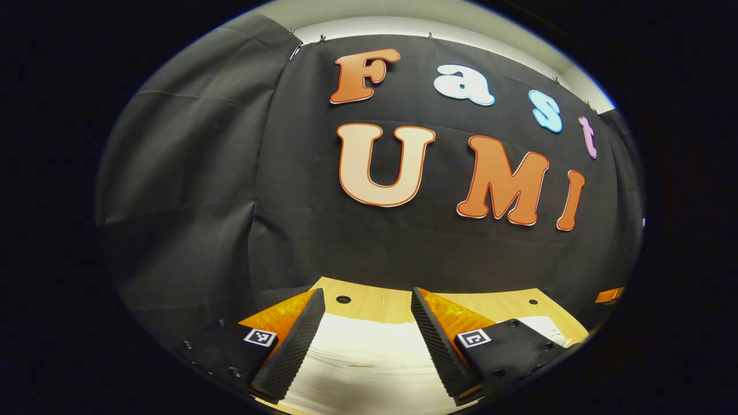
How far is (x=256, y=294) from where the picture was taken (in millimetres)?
637

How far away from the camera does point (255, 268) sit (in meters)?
0.644

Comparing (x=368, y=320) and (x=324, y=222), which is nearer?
(x=368, y=320)

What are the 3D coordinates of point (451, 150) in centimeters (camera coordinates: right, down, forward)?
(28.2, -23.5, 54.9)

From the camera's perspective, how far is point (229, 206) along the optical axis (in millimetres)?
547

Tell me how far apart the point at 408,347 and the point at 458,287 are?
0.415 meters

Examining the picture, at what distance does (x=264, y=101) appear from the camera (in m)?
0.591

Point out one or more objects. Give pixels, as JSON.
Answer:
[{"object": "small black-and-white square marker", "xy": [474, 338]}]

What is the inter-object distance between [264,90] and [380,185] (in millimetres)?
740

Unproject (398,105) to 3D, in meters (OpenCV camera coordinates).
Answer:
(0.113, -0.450, 0.578)

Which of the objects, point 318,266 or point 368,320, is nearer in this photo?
point 368,320

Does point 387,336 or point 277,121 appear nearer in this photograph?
point 387,336

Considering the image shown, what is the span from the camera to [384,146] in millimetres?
610

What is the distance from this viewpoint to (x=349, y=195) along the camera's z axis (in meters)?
0.671

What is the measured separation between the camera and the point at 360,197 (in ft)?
2.164

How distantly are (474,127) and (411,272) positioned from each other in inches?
26.70

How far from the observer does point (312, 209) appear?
72.1 cm

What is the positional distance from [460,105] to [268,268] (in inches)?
42.16
